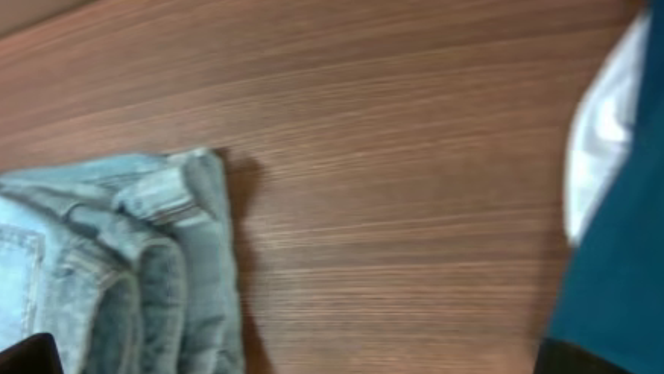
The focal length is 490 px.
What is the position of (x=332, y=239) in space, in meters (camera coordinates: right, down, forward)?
(-0.001, 0.032, 0.308)

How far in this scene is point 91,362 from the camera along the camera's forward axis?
274 mm

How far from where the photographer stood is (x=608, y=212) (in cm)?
23.4

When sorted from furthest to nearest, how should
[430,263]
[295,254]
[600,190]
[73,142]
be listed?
[73,142], [295,254], [430,263], [600,190]

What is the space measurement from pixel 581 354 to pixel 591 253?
6.86 inches

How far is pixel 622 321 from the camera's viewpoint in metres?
0.231

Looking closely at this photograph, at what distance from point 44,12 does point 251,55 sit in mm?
211

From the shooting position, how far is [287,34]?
334mm

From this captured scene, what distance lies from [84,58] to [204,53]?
0.119 meters

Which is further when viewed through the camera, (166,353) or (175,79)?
(175,79)

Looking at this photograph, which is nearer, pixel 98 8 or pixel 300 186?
pixel 300 186

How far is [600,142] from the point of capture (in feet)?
0.846

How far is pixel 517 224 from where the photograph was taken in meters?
0.274

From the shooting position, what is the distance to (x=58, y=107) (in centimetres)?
40.0

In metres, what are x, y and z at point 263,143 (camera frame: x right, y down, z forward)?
(-0.047, -0.029, 0.331)

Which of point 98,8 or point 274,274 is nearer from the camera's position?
point 274,274

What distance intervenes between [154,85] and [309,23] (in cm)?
13.0

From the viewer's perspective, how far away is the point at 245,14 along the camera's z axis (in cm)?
34.8

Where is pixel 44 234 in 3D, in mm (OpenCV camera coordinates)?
(-187, 31, 311)

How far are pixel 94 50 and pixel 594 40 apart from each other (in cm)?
36.0

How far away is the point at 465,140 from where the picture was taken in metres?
0.288

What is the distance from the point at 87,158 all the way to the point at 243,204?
0.488 ft

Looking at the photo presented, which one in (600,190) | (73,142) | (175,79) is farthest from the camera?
(73,142)
